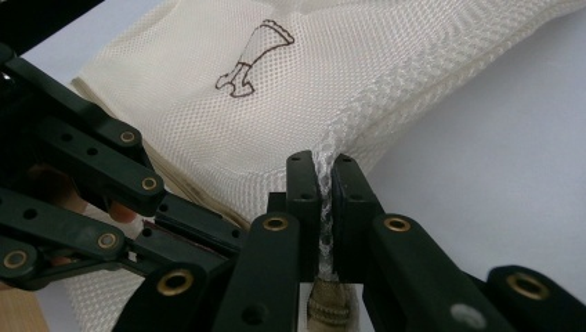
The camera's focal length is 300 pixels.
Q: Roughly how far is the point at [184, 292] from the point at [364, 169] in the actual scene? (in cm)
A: ~10.7 cm.
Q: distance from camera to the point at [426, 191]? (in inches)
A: ~6.3 in.
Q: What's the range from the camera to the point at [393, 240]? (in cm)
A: ~6.4 cm.
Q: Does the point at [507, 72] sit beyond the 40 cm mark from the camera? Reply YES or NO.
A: NO.
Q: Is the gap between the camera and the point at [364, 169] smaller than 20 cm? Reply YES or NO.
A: YES.
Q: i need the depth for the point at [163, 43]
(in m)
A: ~0.318 m.
